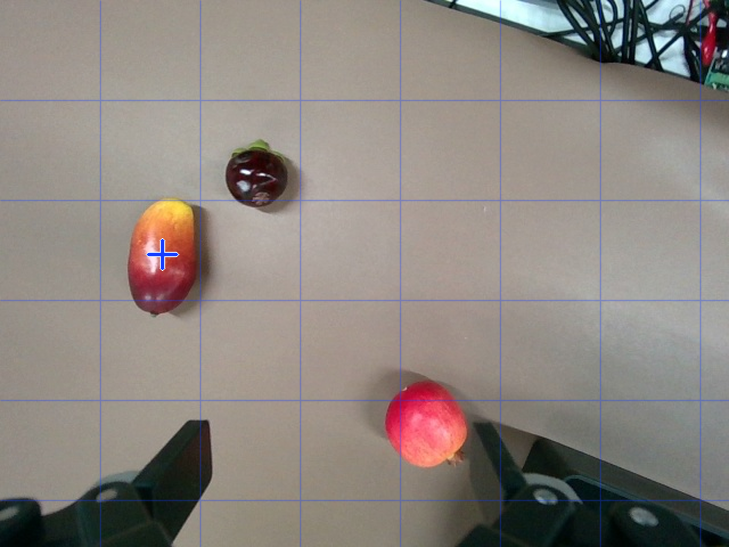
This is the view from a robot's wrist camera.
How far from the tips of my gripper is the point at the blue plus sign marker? 35.0 centimetres
